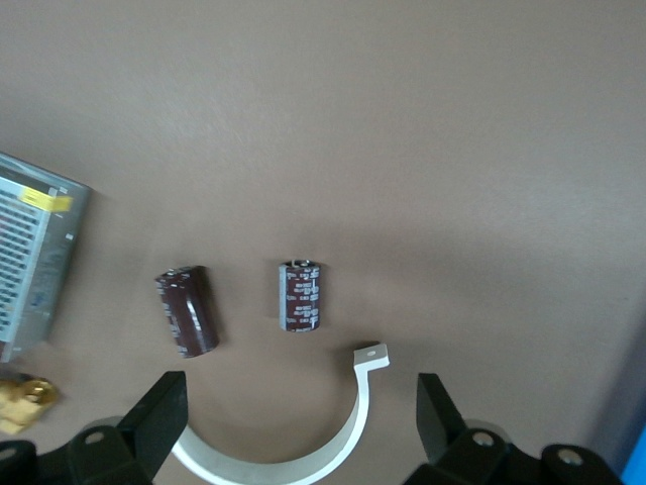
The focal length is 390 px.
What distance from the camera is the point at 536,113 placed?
277 mm

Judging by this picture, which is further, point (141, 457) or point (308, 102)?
point (308, 102)

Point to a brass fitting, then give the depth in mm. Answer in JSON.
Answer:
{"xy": [20, 399], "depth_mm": 291}

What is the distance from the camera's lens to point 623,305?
0.30 metres

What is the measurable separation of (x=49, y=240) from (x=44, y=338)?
93 millimetres

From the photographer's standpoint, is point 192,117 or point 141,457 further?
point 192,117

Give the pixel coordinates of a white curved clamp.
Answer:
[305,472]

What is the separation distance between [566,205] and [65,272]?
38.1 centimetres

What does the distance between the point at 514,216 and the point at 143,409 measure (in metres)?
0.27

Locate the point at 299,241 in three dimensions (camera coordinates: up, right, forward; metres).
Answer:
(0.004, -0.020, 0.293)

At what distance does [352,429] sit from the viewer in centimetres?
29.3

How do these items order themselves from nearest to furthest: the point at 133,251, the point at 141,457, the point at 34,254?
the point at 141,457 < the point at 34,254 < the point at 133,251

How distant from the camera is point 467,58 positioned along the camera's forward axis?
272 millimetres

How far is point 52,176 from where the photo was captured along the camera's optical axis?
0.917 ft

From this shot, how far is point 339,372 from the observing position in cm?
30.9

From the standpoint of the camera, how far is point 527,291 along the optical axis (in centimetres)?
29.8

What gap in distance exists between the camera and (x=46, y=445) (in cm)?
32.0

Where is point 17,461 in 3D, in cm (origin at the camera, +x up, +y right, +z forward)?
(-5.2, -7.5, 9.5)

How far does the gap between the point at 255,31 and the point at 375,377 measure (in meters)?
0.27
